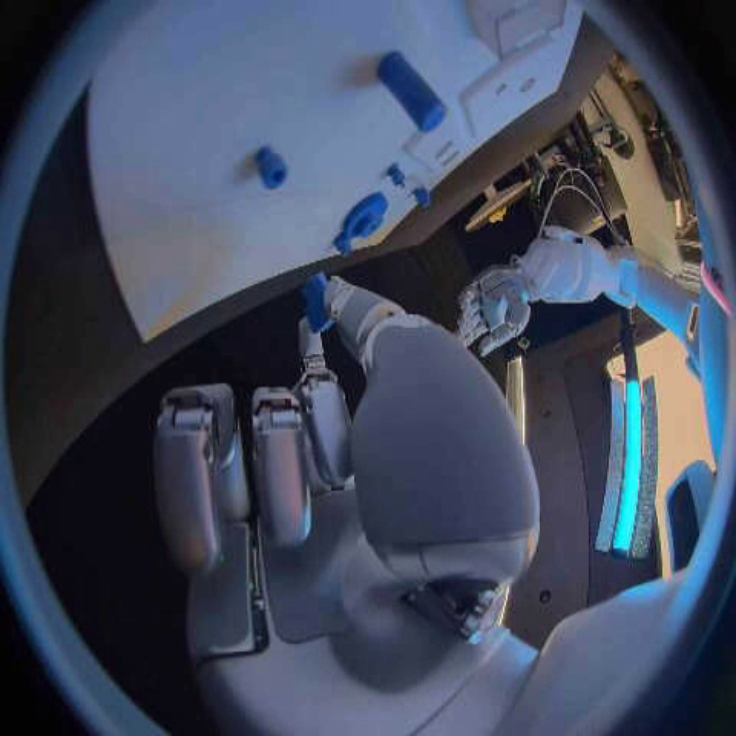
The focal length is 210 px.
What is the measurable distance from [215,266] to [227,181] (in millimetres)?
67

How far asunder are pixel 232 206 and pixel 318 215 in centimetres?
9.4

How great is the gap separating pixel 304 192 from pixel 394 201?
0.167 m

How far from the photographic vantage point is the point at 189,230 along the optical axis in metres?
0.083

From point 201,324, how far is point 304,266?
0.139 meters

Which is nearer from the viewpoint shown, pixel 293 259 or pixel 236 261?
pixel 236 261

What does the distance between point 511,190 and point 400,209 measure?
1444 mm

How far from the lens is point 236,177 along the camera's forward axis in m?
0.080

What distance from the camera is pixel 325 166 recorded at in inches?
4.74

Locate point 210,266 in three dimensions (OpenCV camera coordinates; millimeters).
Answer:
(-114, -62, 124)

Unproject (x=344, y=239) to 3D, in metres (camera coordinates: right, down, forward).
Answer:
(-0.022, -0.126, 0.235)

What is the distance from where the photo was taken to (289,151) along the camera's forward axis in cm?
8.8

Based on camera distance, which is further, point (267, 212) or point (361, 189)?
point (361, 189)

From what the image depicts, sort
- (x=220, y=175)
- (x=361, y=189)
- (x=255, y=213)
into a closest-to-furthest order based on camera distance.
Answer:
(x=220, y=175) → (x=255, y=213) → (x=361, y=189)

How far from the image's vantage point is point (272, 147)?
8.0 cm

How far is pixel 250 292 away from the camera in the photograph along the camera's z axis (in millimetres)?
209

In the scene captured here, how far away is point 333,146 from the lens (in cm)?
10.6

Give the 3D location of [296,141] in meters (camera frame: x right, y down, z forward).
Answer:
(-0.037, -0.102, 0.086)

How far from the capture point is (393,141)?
0.440ft

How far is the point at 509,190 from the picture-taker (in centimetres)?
101.9

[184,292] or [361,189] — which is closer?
[184,292]

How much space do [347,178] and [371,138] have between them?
3.8cm

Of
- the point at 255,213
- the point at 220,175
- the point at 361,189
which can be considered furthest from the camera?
the point at 361,189
